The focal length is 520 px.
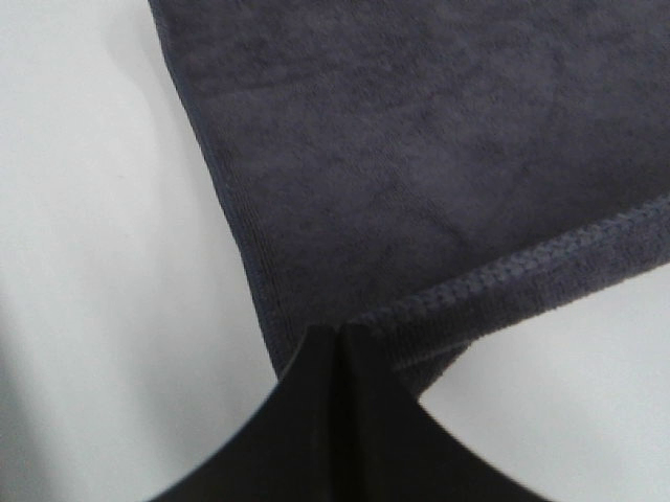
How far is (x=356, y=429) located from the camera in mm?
80

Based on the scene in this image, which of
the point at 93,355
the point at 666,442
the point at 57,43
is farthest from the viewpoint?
the point at 57,43

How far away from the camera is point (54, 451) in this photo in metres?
0.206

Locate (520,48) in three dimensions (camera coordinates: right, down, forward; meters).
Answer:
(0.087, -0.083, 0.241)

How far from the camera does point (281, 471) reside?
0.214ft

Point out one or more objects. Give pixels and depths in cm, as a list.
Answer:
- towel (419, 158): 21.6 cm

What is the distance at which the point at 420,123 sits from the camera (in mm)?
225

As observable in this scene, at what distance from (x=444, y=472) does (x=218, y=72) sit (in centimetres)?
22.1

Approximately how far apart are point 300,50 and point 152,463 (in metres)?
0.192

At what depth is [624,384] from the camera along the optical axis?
202mm

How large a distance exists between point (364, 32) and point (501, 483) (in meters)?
0.229

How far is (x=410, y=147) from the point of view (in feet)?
0.719

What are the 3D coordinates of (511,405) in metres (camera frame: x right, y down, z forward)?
(0.069, 0.069, 0.202)

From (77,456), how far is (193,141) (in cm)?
14.4

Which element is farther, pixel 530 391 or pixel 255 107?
pixel 255 107

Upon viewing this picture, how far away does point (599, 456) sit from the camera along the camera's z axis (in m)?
0.194

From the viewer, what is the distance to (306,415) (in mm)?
80

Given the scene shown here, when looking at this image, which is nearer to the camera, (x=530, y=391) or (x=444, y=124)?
(x=530, y=391)
